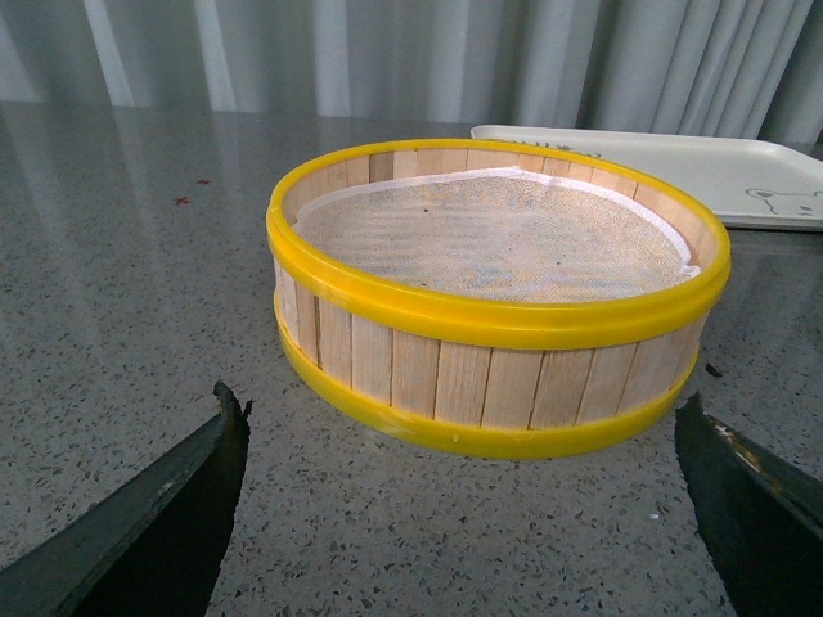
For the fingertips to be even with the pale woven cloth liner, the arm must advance 21.8 cm.
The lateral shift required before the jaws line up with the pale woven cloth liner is 5.3 cm right.
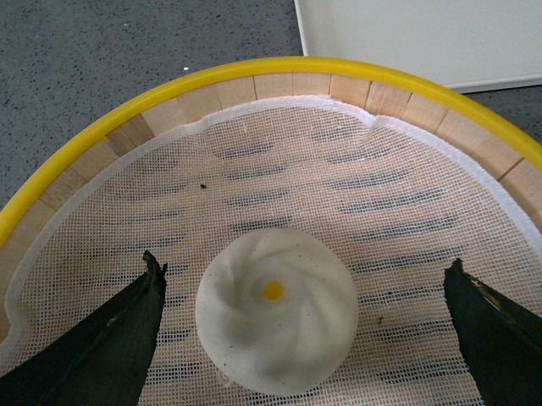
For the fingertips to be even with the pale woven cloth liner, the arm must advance 5.3 cm.
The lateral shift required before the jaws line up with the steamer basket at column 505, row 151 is 7.9 cm right.
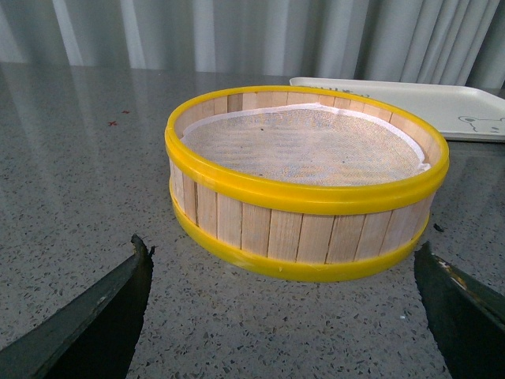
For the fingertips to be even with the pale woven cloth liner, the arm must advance 21.6 cm.
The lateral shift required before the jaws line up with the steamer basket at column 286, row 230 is 1.1 cm right.
